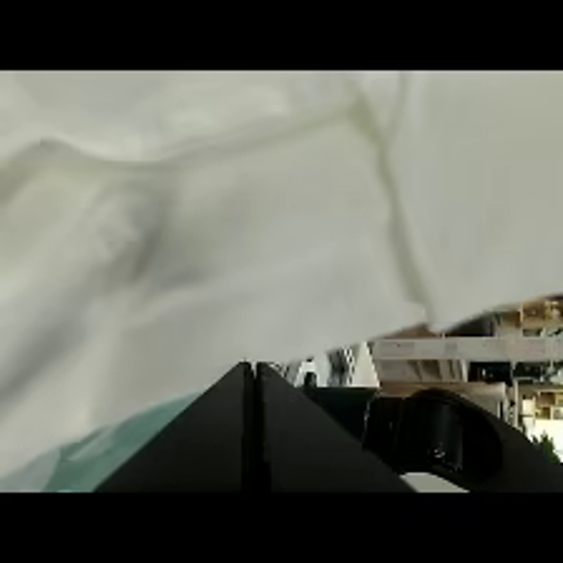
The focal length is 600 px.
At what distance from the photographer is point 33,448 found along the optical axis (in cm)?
27.3

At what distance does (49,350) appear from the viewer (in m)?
0.284

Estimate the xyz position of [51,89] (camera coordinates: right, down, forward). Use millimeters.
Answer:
(-101, -97, 288)

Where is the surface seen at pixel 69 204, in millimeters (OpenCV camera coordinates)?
(-95, -43, 298)

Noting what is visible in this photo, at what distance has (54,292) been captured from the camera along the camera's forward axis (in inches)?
11.33

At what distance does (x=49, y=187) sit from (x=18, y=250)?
1.44 inches

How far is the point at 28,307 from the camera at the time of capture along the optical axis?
0.273m

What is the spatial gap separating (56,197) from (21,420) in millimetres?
106

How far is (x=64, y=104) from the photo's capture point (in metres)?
0.295

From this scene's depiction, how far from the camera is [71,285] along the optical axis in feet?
0.979

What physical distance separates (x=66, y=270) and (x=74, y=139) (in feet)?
0.215

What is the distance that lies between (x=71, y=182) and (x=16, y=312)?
0.073 m

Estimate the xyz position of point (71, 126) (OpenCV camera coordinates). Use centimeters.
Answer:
(-9.4, -8.2, 29.9)

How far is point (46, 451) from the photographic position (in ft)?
0.915

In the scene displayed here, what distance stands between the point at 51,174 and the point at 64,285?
5.3cm

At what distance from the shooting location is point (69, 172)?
298mm

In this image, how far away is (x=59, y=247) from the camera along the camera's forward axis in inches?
11.46

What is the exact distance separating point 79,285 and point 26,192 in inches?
2.10
